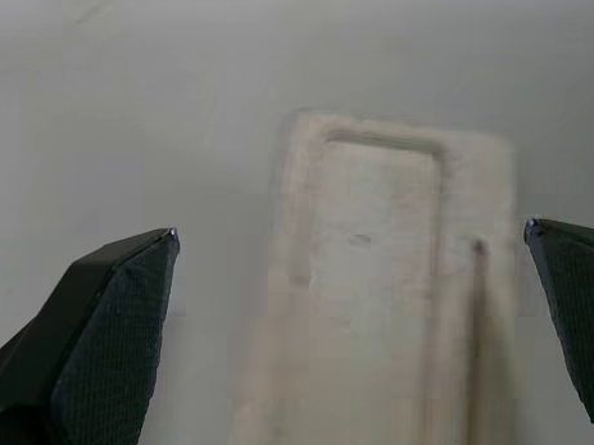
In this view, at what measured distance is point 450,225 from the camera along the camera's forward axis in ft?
0.419

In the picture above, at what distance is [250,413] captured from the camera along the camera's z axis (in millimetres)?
110

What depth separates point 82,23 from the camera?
153 mm

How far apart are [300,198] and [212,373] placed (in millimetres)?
48

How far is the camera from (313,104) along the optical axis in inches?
5.58

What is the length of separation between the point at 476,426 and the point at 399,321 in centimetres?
2.8

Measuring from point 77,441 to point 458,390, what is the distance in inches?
3.17

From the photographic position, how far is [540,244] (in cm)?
9.4

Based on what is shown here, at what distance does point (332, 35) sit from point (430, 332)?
0.302 feet

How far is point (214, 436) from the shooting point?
10.8 cm

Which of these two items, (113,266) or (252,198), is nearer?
(113,266)

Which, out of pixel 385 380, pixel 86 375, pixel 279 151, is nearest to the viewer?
pixel 86 375

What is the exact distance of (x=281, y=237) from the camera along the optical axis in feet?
0.414

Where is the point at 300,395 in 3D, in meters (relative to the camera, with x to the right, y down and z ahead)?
(0.001, 0.038, 0.111)

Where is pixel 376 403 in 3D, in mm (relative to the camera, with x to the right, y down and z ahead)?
(17, 40, 111)

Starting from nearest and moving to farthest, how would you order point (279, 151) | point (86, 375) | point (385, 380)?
point (86, 375) < point (385, 380) < point (279, 151)

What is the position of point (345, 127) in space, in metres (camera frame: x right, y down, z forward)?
(0.014, -0.026, 0.139)

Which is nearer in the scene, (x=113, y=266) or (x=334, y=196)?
(x=113, y=266)

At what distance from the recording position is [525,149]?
136 mm

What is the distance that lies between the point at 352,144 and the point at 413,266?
3.7 cm

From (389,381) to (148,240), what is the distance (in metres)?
0.061

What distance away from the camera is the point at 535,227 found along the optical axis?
0.315ft

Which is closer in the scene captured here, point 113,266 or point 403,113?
point 113,266
